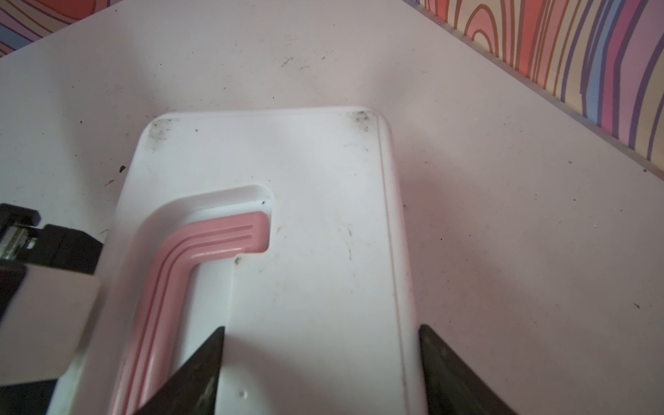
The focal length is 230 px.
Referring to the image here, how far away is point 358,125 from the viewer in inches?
4.51

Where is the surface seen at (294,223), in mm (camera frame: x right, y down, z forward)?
(-10, 7, 96)

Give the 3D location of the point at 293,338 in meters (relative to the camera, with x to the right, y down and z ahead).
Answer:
(-0.009, 0.043, 0.080)

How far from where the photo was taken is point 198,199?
0.10 meters

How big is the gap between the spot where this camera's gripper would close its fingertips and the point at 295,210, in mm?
50

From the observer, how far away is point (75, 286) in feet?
0.25

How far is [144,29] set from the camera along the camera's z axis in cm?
36.9

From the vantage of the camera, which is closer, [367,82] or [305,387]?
[305,387]

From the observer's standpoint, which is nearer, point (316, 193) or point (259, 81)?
point (316, 193)

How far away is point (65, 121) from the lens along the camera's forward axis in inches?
12.04

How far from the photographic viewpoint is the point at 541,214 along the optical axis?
22.6cm

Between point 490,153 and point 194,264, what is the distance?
29.6 cm

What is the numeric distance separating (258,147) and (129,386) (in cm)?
10.0

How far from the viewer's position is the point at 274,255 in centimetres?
9.2

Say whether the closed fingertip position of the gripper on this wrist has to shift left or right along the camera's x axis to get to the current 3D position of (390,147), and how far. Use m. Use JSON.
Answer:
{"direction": "right", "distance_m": 0.035}

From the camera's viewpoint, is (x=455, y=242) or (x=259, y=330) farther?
(x=455, y=242)

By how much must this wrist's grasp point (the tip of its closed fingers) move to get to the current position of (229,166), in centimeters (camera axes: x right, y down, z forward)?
(-4.1, -6.8, 1.4)

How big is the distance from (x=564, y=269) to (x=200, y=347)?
0.29 meters

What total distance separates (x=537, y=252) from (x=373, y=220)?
0.22 meters

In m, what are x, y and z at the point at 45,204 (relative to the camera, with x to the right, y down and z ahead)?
(-0.307, -0.003, 0.260)

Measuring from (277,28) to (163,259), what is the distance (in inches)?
14.63

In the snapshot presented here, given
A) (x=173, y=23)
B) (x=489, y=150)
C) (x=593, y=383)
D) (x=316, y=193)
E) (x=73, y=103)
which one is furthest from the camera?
(x=173, y=23)

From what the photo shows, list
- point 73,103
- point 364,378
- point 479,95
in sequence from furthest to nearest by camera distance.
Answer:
point 73,103 → point 479,95 → point 364,378

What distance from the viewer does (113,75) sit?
13.12 inches

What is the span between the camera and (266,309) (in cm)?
8.4

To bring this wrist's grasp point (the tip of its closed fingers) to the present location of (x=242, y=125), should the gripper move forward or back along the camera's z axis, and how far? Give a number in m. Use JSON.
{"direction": "forward", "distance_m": 0.023}

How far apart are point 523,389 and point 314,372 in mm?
203
